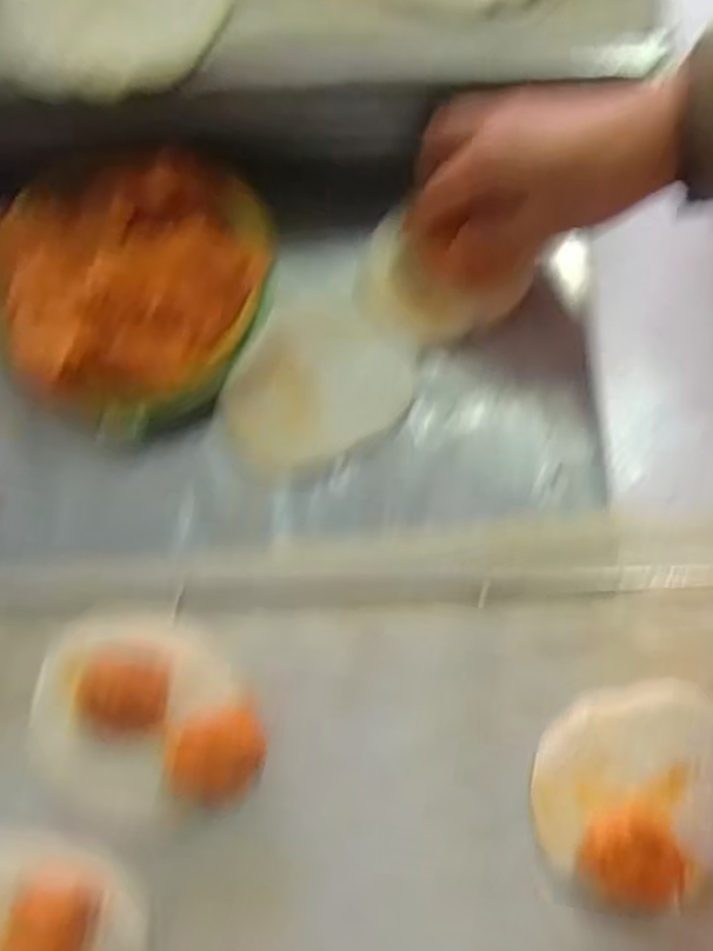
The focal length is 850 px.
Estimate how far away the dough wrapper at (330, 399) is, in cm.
42.8
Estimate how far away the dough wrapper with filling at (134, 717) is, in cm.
38.1
